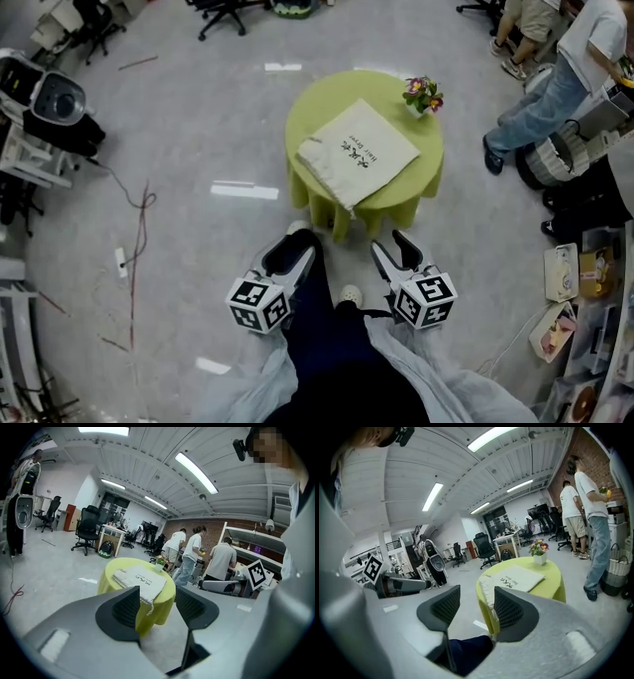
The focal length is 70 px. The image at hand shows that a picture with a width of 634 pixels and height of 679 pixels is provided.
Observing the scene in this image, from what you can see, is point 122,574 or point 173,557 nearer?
point 122,574

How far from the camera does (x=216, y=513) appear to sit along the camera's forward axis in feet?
7.016

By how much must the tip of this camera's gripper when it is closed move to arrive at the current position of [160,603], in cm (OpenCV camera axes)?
(-0.1, 19.3, 20.1)

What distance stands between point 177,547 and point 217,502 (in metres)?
2.159

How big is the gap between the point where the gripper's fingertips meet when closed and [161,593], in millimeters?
318

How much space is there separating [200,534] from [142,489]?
3.491 meters

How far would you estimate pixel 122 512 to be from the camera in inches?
159.84

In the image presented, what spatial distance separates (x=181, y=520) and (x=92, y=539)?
4165 millimetres

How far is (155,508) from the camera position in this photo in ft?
14.613

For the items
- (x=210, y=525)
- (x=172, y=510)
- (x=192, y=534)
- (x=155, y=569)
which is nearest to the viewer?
(x=155, y=569)

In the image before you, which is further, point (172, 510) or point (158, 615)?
point (172, 510)

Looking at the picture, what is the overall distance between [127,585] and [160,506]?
4.758m

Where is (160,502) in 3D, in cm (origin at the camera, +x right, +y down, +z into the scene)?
(5.1, -232.6, 324.1)

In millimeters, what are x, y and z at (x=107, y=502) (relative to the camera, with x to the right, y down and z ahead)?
(-3171, -2960, 3571)

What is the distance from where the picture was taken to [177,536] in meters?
2.082

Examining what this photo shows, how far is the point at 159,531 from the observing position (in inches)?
203.65

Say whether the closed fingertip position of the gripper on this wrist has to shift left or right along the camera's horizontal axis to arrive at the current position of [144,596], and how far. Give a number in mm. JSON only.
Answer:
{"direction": "left", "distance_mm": 71}

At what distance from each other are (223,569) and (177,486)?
2794 millimetres

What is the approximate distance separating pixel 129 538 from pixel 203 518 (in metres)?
3.402

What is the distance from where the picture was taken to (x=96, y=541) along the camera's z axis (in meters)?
1.655

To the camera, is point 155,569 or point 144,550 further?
point 144,550

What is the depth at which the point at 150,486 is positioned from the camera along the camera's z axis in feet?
8.293

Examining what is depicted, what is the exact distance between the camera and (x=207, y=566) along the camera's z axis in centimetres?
217.1

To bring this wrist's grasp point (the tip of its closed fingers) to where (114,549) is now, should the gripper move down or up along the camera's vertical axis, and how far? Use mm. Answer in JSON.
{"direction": "up", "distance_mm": 115}

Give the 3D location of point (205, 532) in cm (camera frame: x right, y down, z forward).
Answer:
(94.2, -38.1, 137.1)

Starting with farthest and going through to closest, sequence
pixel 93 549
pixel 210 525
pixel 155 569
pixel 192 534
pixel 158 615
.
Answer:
pixel 192 534 > pixel 210 525 > pixel 93 549 > pixel 155 569 > pixel 158 615

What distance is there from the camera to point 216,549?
1218 mm
